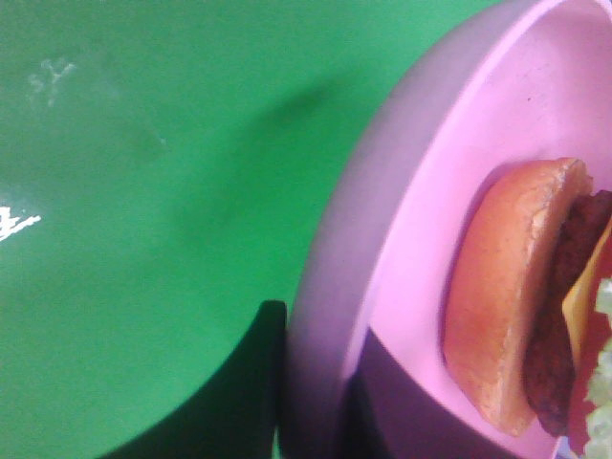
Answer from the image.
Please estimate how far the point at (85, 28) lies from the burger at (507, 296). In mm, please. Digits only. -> 187
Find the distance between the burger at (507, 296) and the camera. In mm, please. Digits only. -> 161
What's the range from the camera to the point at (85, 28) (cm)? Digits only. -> 19.1
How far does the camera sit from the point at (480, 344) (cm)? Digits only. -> 16.6
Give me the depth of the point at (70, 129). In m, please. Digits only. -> 0.195
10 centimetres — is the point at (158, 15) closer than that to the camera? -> Nope.
